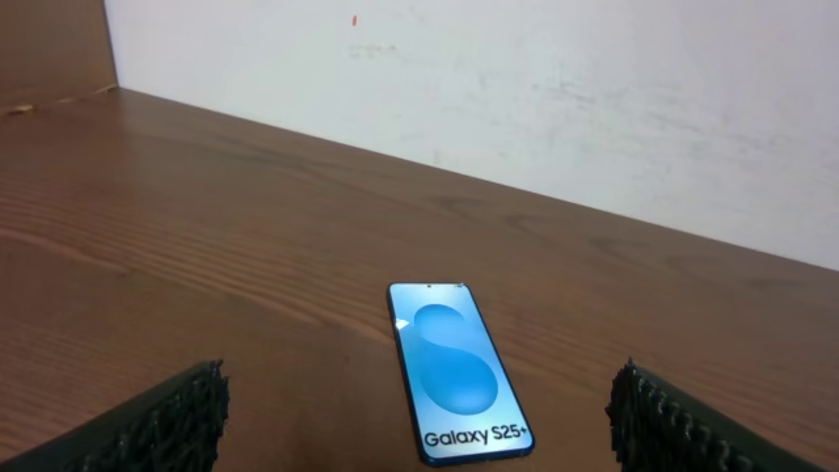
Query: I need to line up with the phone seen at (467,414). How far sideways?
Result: right: 2.9 centimeters
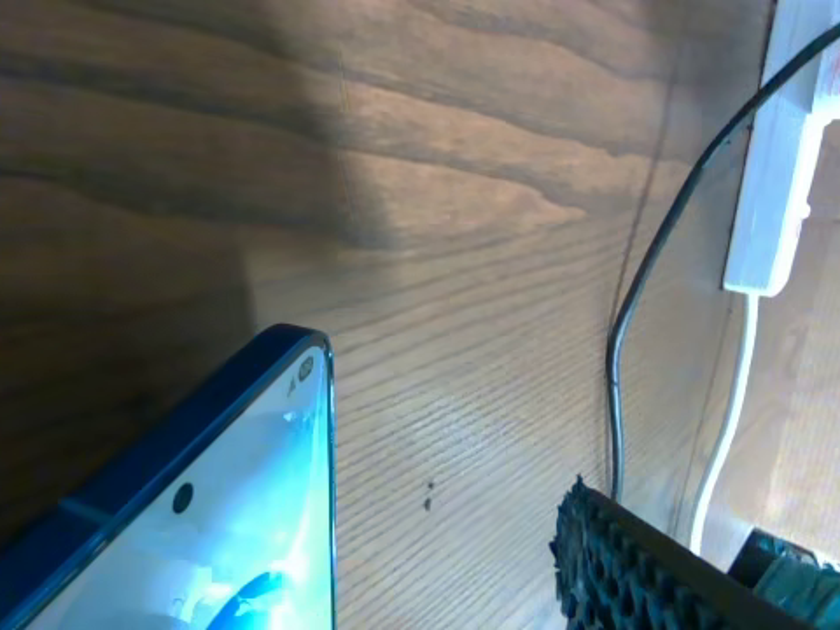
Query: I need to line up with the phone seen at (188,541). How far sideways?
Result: left: 1.8 centimeters
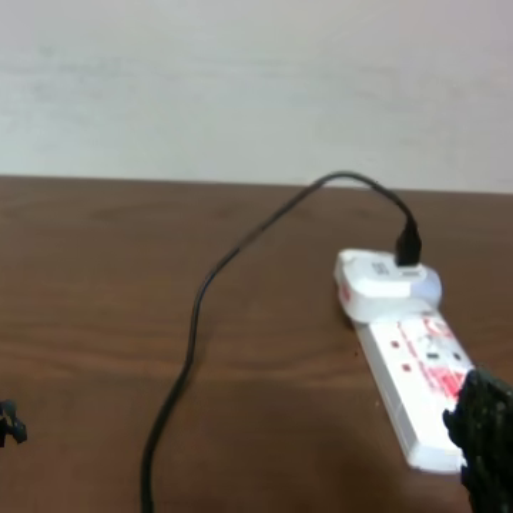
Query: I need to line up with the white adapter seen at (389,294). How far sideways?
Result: right: 12.7 centimeters
